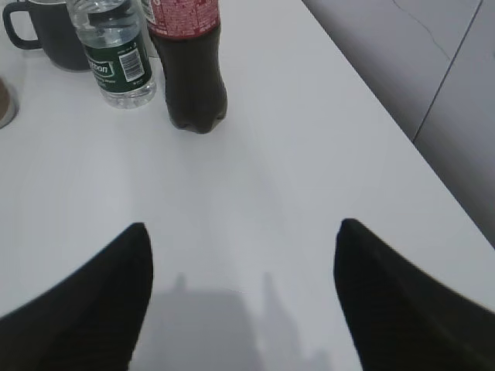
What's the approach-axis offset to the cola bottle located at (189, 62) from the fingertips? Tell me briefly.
I'd say 0.217 metres.
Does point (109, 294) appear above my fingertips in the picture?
No.
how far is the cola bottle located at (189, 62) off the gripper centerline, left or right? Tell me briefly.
Around 0.041 metres to the left.
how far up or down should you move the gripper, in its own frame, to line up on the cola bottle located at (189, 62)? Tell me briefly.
You'd move 0.026 metres up.
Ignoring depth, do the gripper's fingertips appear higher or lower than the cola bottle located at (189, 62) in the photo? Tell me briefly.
The gripper's fingertips are lower in the photo.
